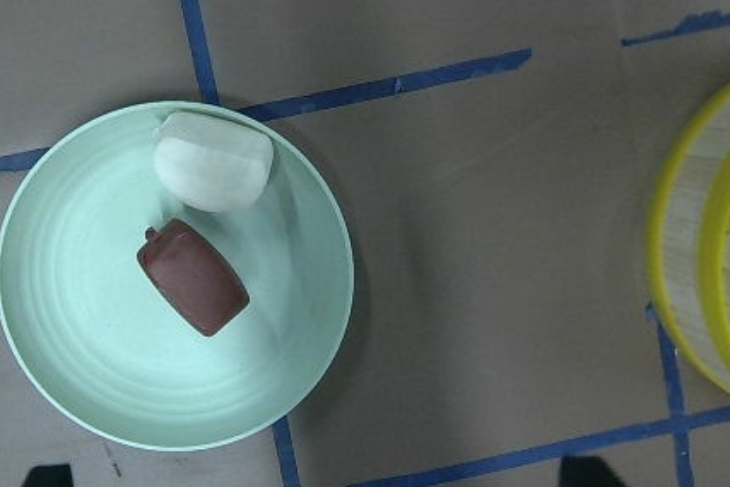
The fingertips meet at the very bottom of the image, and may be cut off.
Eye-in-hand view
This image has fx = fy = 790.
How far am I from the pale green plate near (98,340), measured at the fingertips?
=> 12.8 in
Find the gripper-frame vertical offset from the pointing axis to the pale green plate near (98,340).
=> down by 2.4 in
